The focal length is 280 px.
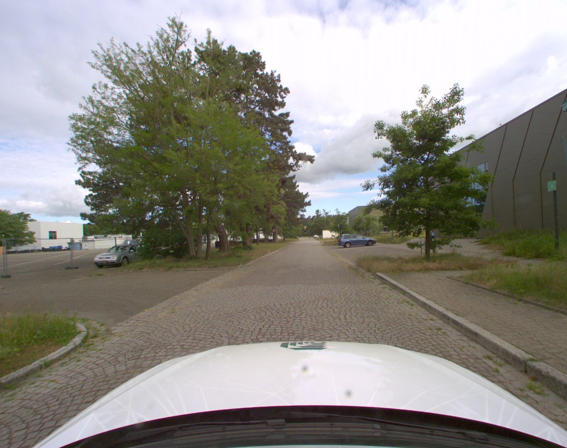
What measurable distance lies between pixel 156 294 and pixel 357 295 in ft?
19.7

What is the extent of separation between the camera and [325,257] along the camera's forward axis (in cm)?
1911

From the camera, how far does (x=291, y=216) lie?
49.2 m

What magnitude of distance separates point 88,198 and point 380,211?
2089cm

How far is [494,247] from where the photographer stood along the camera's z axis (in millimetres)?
16721

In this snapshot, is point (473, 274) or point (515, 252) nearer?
point (473, 274)

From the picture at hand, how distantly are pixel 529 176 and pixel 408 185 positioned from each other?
55.0ft

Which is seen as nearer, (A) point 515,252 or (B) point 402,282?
(B) point 402,282

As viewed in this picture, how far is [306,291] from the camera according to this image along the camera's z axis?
7.44m

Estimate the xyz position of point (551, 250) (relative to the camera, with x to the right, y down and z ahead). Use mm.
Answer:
(11317, 1101, 11110)

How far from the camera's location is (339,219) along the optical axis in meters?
43.5

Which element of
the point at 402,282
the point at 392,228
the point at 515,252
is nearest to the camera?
the point at 402,282

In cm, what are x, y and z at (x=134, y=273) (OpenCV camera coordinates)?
(-781, 261, 1526)

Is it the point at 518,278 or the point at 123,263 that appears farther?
the point at 123,263

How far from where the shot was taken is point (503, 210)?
23.7m

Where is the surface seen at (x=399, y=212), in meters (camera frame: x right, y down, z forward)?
(4.71, -0.45, 10.99)

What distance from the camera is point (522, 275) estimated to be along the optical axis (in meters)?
5.80

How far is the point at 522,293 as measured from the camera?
5.16 m

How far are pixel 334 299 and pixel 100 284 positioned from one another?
981 cm

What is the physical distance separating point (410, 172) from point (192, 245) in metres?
13.3

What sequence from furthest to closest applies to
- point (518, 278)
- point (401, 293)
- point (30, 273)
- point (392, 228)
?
point (30, 273)
point (392, 228)
point (401, 293)
point (518, 278)

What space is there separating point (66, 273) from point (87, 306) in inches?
472

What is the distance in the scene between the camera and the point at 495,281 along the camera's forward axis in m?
6.16
